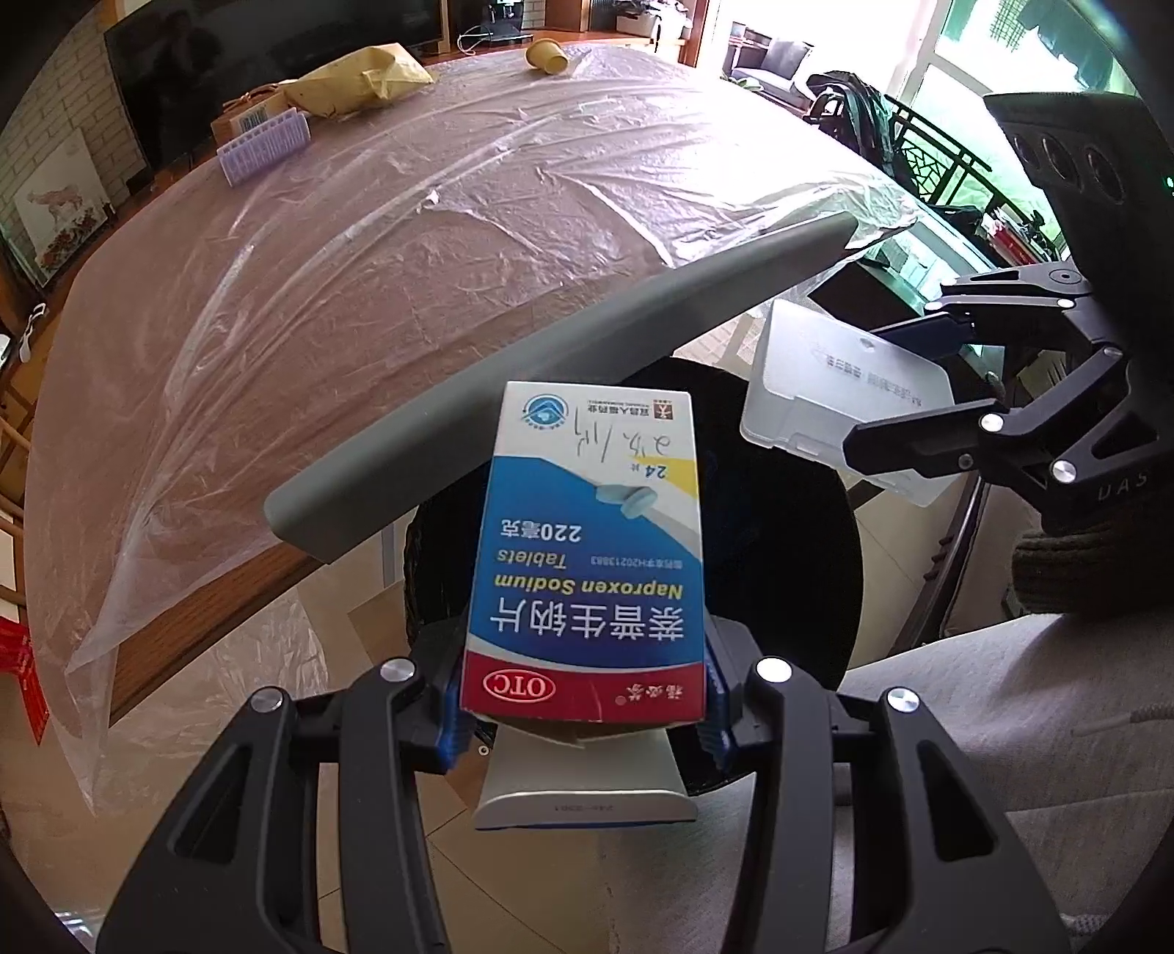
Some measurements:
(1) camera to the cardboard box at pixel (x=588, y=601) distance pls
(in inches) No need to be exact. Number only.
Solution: 3
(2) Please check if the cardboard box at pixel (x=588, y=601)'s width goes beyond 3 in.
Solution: no
